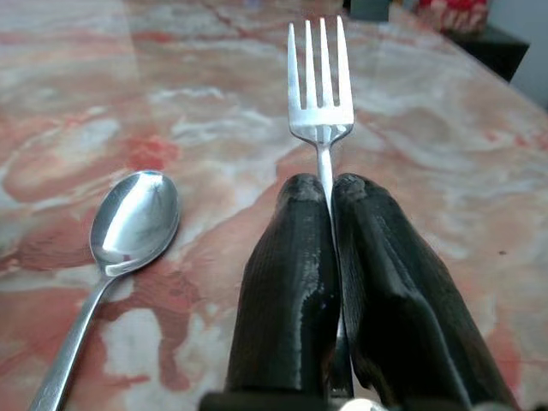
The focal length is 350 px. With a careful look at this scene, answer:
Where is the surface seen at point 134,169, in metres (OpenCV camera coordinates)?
(-0.092, -0.019, 0.226)

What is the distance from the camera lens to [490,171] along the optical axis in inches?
9.69

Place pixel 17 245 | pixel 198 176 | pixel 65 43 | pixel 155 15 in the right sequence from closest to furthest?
pixel 17 245 < pixel 198 176 < pixel 65 43 < pixel 155 15

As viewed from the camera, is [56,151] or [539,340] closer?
[539,340]

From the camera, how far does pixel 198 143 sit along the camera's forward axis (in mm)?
254

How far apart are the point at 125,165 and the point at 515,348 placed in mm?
235

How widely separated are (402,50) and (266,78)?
227 millimetres

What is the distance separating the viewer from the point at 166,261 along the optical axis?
0.552ft

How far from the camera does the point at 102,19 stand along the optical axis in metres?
0.520

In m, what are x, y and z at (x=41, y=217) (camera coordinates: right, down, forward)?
(-0.129, 0.010, 0.190)

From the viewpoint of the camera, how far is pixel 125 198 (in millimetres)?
172

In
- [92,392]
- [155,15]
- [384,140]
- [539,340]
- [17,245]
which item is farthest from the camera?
[155,15]

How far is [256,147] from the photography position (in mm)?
253

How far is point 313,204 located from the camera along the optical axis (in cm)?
8.1

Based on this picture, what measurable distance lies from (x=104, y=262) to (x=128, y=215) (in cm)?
2.4

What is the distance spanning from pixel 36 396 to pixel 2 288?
6.1cm

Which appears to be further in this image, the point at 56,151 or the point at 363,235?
the point at 56,151

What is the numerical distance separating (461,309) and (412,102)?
0.311 m

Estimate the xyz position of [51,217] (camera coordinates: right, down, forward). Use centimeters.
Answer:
(-12.3, 1.0, 19.0)

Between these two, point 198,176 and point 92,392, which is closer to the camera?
point 92,392

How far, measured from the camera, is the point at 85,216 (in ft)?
0.628

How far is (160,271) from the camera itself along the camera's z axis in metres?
0.164

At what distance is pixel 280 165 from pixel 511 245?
5.70 inches
